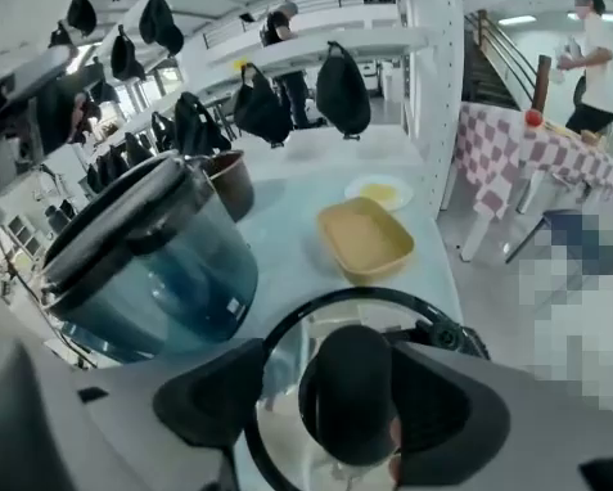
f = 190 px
> Need to know the nearer one: point (x=487, y=194) or the black pressure cooker located at (x=149, y=262). Format: JSON
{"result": "black pressure cooker located at (x=149, y=262)"}
> From where this photo was taken, how far away is point (x=476, y=152)? Answer in centimetres. Format: JSON
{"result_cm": 68.7}
> what's the real distance the black pressure cooker located at (x=149, y=262) to point (x=242, y=196)
Answer in centimetres. Format: JSON
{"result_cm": 32.5}
> Which is nearest the camera out of point (x=325, y=249) and point (x=249, y=388)? Format: JSON
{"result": "point (x=249, y=388)"}
> I'm checking: point (x=422, y=194) further than 20 centimetres from the camera? Format: JSON
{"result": true}
